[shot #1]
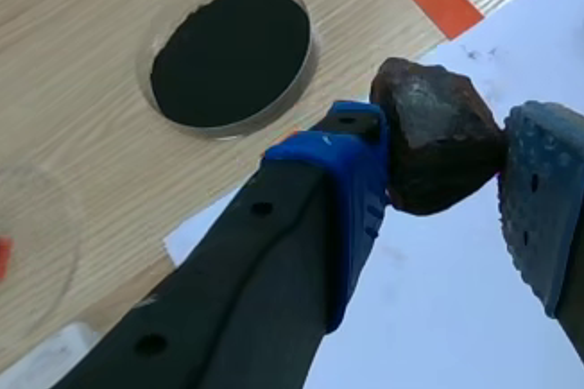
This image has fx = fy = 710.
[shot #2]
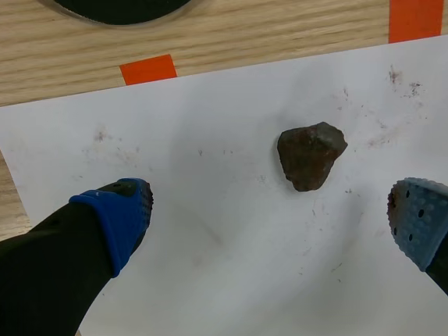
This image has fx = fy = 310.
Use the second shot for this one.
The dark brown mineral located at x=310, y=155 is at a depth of 12 centimeters.
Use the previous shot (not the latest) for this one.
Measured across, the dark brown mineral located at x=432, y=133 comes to 2 centimeters.
